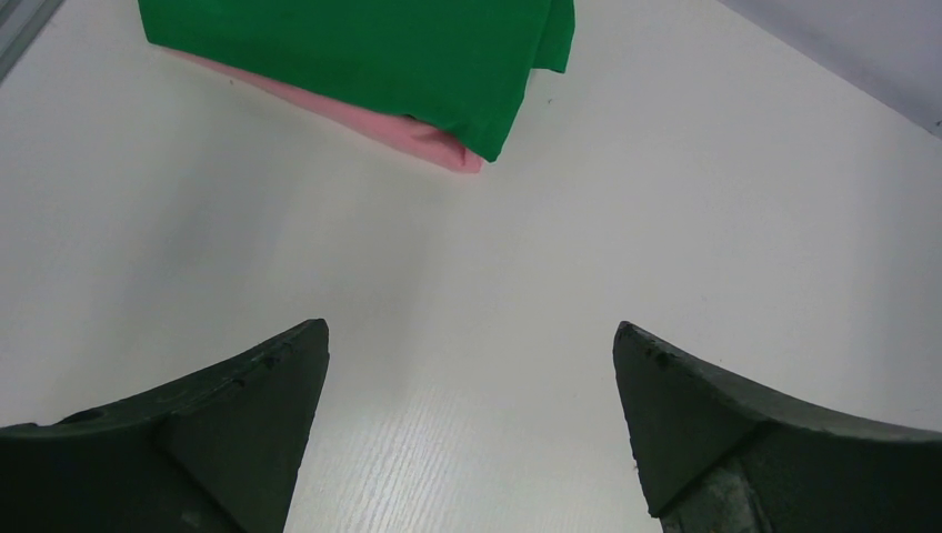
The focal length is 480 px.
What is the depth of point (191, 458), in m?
0.08
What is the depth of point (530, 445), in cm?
33.4
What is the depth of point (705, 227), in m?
0.42
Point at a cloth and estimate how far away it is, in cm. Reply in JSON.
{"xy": [400, 132], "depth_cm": 33.5}
